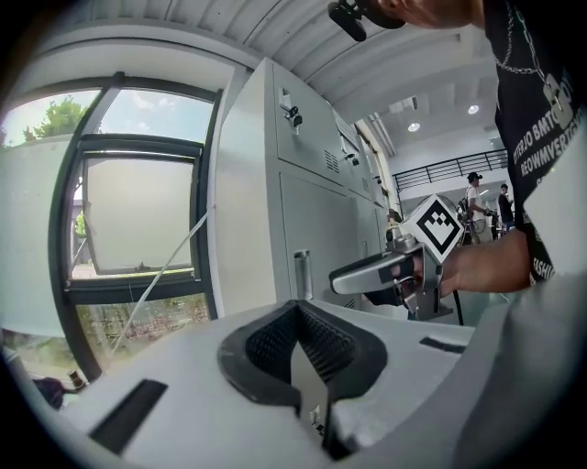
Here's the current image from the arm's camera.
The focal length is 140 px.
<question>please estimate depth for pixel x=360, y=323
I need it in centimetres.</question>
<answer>Roughly 6.2 cm.</answer>
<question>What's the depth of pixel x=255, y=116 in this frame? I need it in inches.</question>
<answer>Somewhere near 10.3 in.</answer>
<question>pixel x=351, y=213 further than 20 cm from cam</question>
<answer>Yes.</answer>
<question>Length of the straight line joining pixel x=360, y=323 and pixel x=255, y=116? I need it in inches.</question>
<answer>Best guess: 15.7 in.</answer>
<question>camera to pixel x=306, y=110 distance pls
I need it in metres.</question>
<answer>It's roughly 0.344 m from the lens.</answer>
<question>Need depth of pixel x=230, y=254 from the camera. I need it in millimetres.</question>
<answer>The depth is 372 mm.</answer>
